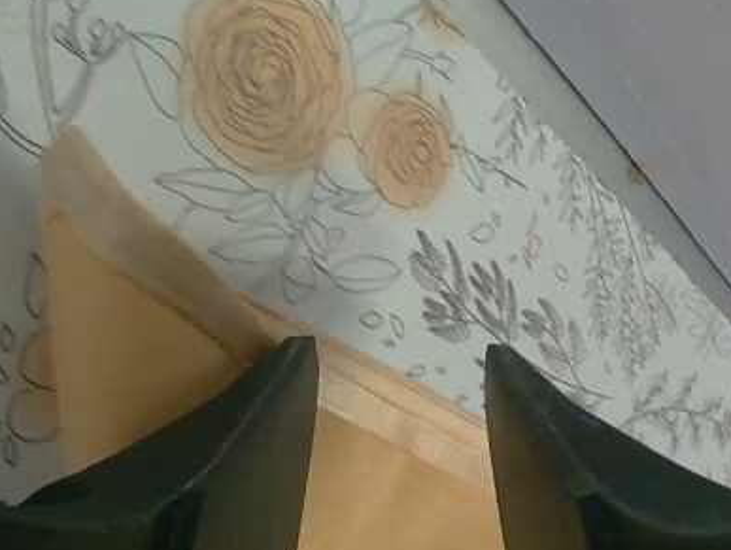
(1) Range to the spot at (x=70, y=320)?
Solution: 121mm
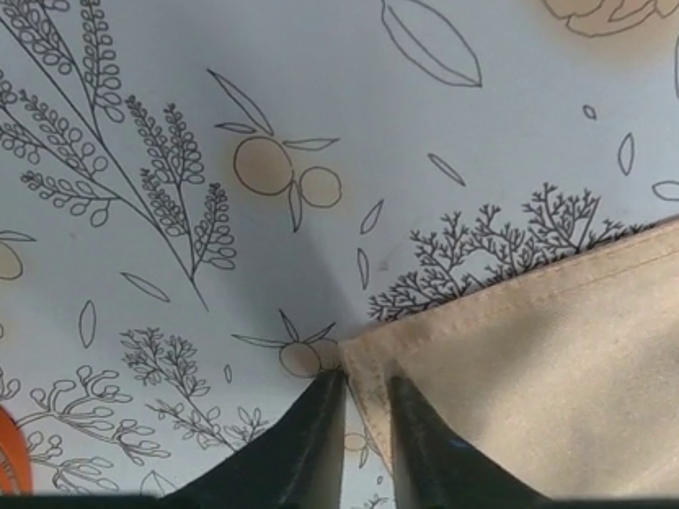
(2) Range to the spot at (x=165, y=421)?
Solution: 160mm
